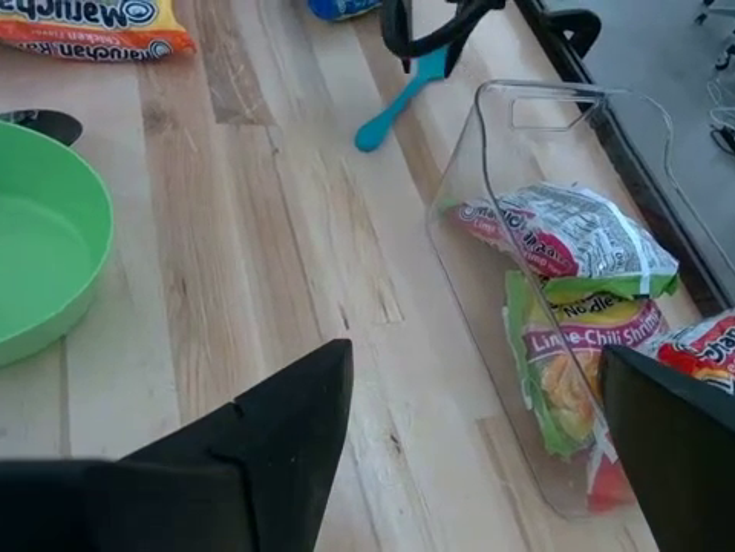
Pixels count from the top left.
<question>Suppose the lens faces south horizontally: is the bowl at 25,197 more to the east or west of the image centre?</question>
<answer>East</answer>
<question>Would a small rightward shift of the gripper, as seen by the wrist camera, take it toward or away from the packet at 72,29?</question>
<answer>Away from</answer>
